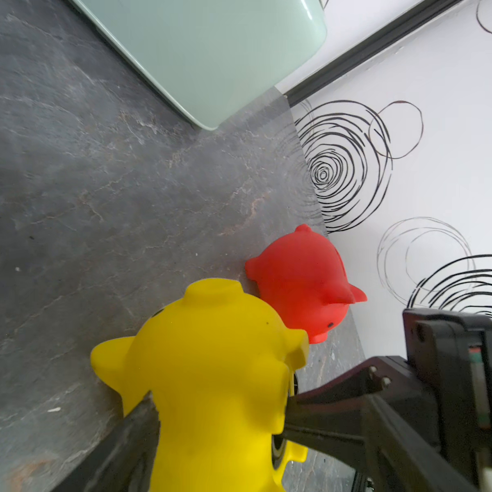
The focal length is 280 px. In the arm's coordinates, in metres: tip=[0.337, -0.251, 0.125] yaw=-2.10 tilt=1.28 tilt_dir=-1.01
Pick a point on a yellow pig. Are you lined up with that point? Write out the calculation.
Yellow pig: at (208, 374)
Going straight down, the gripper lands at: (164, 409)
Offset right in the image ≈ 0.008 m
Offset up in the image ≈ 0.013 m
Image right, in the arm's axes = (cos(yaw), sin(yaw)) = (cos(-2.10), sin(-2.10)) = (-0.505, -0.863)
Image up, in the arm's axes = (-sin(yaw), cos(yaw)) = (0.863, -0.505)
Move = offset right · image right + offset up · image up = 0.008 · (-0.505, -0.863) + 0.013 · (0.863, -0.505) = (0.007, -0.013) m
Target = tip + move = (0.337, -0.251) + (0.007, -0.013) = (0.344, -0.264) m
Distance to move = √(0.007² + (-0.013)²) = 0.015 m
Lined up (within 0.02 m)? 0.015 < 0.02, so yes
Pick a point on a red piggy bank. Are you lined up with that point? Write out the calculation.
Red piggy bank: at (298, 281)
Going straight down, the gripper lands at: (164, 409)
Offset right in the image ≈ 0.148 m
Offset up in the image ≈ 0.114 m
Image right, in the arm's axes = (cos(yaw), sin(yaw)) = (cos(-2.10), sin(-2.10)) = (-0.505, -0.863)
Image up, in the arm's axes = (-sin(yaw), cos(yaw)) = (0.863, -0.505)
Move = offset right · image right + offset up · image up = 0.148 · (-0.505, -0.863) + 0.114 · (0.863, -0.505) = (0.024, -0.185) m
Target = tip + move = (0.337, -0.251) + (0.024, -0.185) = (0.361, -0.436) m
Distance to move = √(0.024² + (-0.185)²) = 0.187 m
Lined up (within 0.02 m)? 0.187 ≥ 0.02, so no
